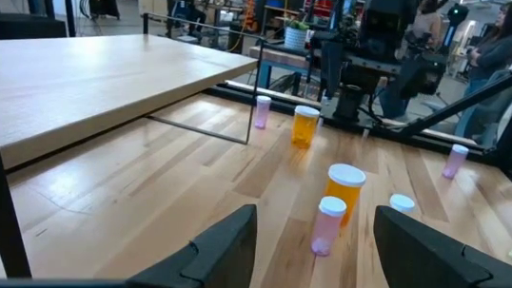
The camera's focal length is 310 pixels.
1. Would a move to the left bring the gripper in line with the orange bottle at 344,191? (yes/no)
no
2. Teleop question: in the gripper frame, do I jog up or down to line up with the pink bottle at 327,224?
down
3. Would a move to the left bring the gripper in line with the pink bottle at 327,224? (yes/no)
no
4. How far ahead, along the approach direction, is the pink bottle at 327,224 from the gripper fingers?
17.7 centimetres
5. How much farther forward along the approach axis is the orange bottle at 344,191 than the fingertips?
21.8 centimetres
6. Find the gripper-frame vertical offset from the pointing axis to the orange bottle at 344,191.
down by 8.7 centimetres
